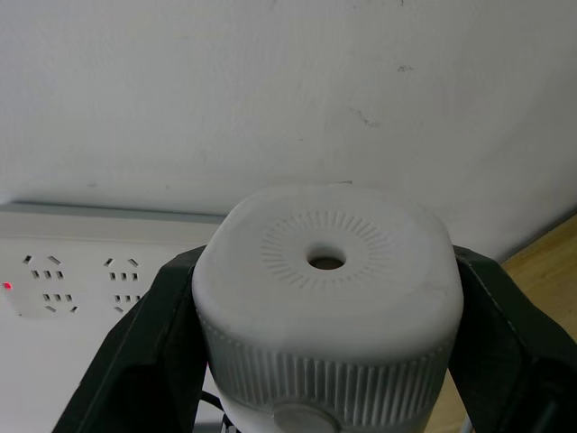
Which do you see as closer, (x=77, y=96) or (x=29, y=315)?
(x=77, y=96)

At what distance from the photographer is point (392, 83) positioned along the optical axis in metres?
0.157

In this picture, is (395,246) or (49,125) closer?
(395,246)

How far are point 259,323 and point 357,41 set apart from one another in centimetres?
12.5

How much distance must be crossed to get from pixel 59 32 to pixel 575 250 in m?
0.304

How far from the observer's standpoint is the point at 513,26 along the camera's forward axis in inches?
5.48

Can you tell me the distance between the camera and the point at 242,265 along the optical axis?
0.237 feet

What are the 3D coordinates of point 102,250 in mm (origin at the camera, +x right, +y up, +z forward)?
(-107, -19, 201)

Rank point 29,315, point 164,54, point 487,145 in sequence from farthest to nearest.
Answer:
point 29,315 > point 487,145 > point 164,54

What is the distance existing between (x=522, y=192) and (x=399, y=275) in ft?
0.671

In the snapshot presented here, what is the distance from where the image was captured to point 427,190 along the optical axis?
218mm

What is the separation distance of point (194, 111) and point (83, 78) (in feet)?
0.152

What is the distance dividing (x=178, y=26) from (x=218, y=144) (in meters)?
0.059

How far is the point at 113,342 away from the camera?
0.203 ft

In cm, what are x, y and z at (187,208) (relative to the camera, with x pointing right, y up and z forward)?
(-6.2, 0.5, 21.4)

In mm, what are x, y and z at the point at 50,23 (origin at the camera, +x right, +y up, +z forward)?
(-87, 71, 127)

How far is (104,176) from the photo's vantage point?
0.622 ft

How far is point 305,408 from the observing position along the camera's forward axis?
6.4 cm

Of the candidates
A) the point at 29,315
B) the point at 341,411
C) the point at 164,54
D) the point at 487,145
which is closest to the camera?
the point at 341,411

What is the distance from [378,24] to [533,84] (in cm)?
8.3

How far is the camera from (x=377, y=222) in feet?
0.274

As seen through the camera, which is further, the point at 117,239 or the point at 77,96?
the point at 117,239

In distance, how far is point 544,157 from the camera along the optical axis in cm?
20.0
